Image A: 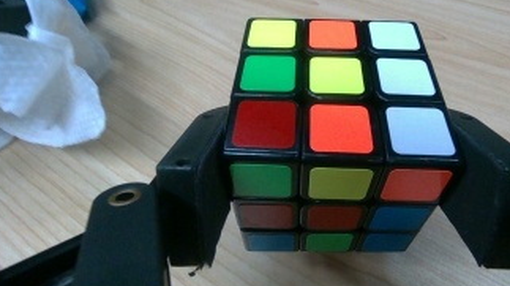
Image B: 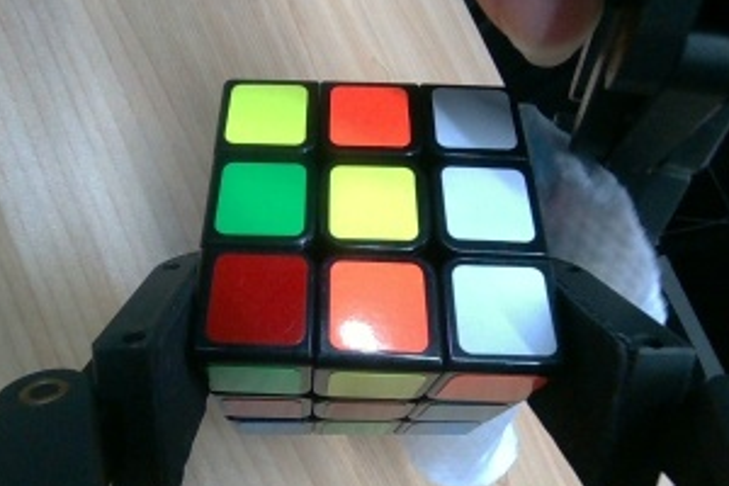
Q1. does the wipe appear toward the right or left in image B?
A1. right

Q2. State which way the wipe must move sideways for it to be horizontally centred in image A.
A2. right

